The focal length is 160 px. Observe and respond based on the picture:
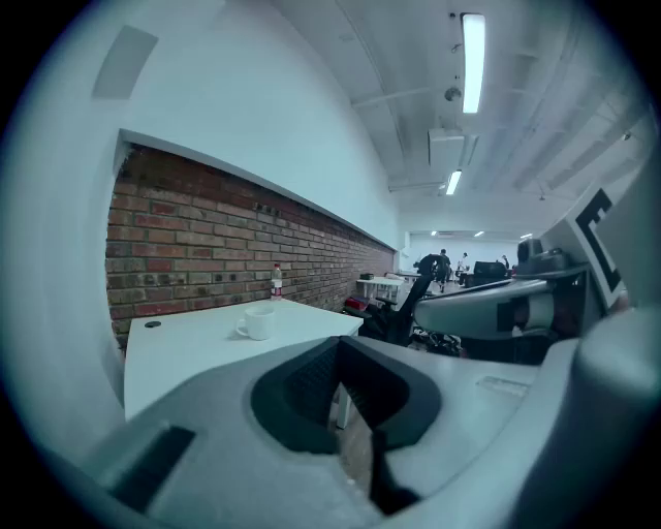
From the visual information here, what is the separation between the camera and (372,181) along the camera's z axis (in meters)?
2.237

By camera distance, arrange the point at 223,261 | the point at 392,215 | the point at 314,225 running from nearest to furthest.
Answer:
1. the point at 223,261
2. the point at 314,225
3. the point at 392,215

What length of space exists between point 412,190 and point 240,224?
4073 mm

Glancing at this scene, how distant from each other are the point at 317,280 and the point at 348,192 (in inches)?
37.54

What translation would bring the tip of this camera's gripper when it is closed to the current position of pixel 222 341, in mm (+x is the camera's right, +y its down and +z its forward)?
(-357, 194, 295)

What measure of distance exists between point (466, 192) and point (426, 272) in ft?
13.744

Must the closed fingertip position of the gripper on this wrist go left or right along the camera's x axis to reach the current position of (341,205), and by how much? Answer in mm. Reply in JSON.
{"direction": "right", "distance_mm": 74}

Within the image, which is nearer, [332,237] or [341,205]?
[341,205]

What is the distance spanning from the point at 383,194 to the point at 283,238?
2.511m

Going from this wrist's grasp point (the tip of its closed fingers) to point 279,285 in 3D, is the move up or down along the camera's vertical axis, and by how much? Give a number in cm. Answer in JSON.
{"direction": "down", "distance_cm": 8.0}

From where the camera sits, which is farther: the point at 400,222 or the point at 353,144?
the point at 400,222

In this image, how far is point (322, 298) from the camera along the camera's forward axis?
1454 millimetres

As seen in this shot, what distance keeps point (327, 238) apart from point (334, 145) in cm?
89.7

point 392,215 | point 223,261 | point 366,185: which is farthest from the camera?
point 392,215

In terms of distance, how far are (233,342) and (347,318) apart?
47.7 cm

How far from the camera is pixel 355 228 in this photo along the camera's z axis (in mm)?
1880

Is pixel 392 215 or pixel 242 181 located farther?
pixel 392 215

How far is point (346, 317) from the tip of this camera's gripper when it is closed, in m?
0.641

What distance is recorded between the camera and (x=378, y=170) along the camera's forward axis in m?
2.569

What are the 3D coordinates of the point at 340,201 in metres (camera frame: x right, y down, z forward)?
(0.071, -0.573, 1.392)

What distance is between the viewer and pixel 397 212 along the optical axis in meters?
4.086

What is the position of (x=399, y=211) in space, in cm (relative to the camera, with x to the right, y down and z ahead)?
(199.5, -157.2, 435.2)

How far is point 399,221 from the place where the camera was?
4.354 metres

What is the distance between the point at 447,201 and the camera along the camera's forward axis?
11.728 ft

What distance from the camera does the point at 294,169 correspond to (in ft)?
2.904

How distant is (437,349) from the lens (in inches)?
60.04

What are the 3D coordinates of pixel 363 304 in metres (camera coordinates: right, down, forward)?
(0.365, 0.490, 1.823)
